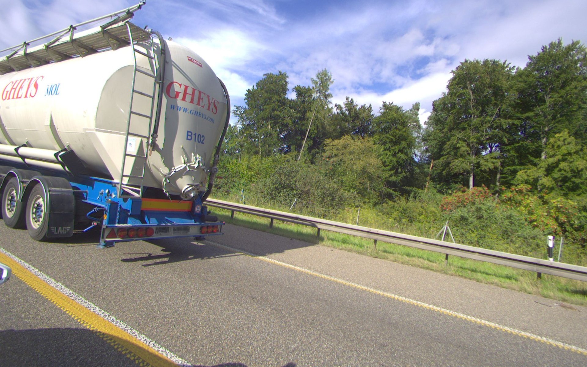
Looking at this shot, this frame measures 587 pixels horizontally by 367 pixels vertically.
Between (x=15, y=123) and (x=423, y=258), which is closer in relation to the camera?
(x=15, y=123)

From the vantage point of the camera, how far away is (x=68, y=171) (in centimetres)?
542

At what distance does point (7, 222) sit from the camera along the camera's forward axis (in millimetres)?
6652

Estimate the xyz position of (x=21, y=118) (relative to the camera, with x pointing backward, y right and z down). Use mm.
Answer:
(-6119, -5542, -1429)

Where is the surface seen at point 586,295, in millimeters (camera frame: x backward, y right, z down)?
(-7056, 6818, 2336)

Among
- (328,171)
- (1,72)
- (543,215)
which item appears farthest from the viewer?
(328,171)

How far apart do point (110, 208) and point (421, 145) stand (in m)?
57.4

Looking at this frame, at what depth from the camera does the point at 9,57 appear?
22.3 ft

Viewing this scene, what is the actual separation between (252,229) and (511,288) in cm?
744

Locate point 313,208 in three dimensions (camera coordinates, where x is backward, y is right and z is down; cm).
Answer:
(-1790, 109, 97)

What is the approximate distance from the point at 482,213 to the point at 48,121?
16371 millimetres

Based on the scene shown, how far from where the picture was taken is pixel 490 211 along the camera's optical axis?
14.8m

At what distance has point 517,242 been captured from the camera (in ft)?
43.6

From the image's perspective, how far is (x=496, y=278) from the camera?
7.66 m

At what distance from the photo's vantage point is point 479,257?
25.0ft

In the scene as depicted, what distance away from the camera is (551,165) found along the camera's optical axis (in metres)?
25.0

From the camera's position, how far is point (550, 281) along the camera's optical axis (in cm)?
853

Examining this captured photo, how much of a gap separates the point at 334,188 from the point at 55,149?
14637 mm

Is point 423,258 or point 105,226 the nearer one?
point 105,226

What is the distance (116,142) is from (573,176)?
30969mm

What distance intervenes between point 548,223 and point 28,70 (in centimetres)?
2007

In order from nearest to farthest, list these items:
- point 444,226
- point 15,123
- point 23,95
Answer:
point 23,95, point 15,123, point 444,226

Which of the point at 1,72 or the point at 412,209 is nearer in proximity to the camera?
the point at 1,72
